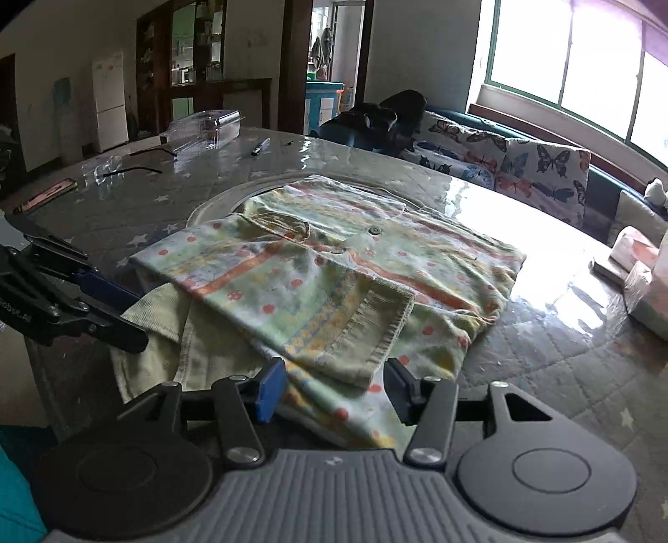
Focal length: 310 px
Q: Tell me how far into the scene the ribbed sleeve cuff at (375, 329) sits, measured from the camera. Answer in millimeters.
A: About 219 mm.
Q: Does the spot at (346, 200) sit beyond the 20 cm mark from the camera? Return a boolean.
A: True
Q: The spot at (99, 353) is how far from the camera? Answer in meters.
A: About 0.182 m.
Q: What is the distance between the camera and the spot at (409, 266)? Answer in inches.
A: About 11.8 in.
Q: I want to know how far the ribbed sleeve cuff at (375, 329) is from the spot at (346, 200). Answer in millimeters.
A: About 250 mm.
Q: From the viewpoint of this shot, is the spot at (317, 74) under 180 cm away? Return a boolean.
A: False
